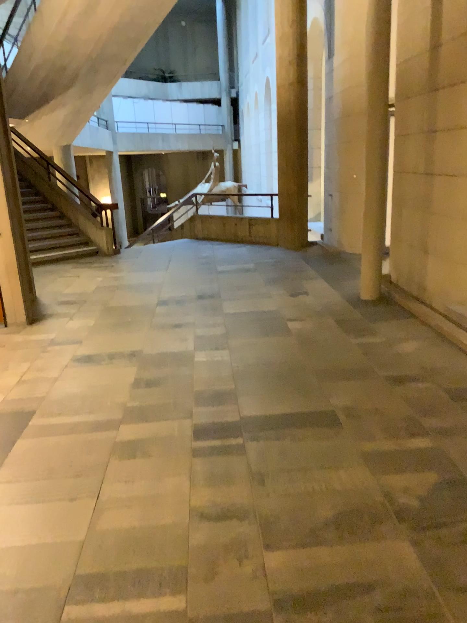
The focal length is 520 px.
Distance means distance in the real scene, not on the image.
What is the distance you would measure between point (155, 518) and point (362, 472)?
106cm

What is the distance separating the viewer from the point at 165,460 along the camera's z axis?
111 inches

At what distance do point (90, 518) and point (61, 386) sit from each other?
1.66 meters

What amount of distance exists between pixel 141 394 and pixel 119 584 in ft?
5.75

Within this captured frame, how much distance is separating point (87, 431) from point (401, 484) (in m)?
1.85

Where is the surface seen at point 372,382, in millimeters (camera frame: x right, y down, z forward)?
(998, 553, 3695)

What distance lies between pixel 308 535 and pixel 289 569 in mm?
217

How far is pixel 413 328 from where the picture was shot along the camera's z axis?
191 inches

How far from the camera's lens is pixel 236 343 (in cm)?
461

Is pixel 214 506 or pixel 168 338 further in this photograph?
pixel 168 338

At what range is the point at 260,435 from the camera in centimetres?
304

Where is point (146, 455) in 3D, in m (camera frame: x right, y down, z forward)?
(-0.48, 0.84, 2.88)

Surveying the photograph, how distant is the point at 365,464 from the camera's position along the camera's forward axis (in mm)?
2695

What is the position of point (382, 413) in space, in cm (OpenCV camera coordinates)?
(93, 68, 322)

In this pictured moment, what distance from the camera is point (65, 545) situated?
223 cm

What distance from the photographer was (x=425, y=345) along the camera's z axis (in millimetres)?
4379

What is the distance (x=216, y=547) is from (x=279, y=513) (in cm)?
35

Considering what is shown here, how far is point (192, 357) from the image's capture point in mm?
4336

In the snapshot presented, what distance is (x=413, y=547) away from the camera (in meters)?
2.11
